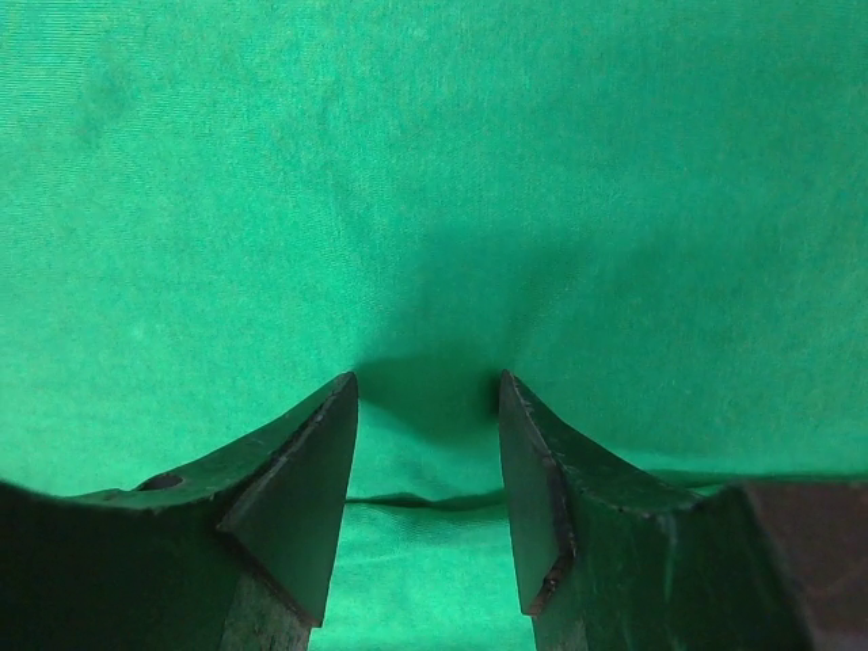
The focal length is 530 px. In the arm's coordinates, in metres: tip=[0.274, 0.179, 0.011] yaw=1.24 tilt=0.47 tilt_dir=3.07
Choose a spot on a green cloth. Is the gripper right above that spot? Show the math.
Green cloth: pixel (407, 163)
Going straight down, the gripper lands at: (426, 387)
Error right in the picture ~ -0.003 m
Error up in the picture ~ 0.061 m
Picture right, in the arm's axes = (cos(yaw), sin(yaw)) = (cos(1.24), sin(1.24)) = (0.325, 0.946)
Picture up, in the arm's axes = (-sin(yaw), cos(yaw)) = (-0.946, 0.325)
Move = error right * picture right + error up * picture up = -0.003 * (0.325, 0.946) + 0.061 * (-0.946, 0.325) = (-0.059, 0.017) m
New position = tip + move = (0.274, 0.179) + (-0.059, 0.017) = (0.215, 0.196) m
Distance to move = sqrt((-0.059)**2 + 0.017**2) = 0.061 m
Lined up (within 0.02 m)? 0.061 >= 0.02, so no
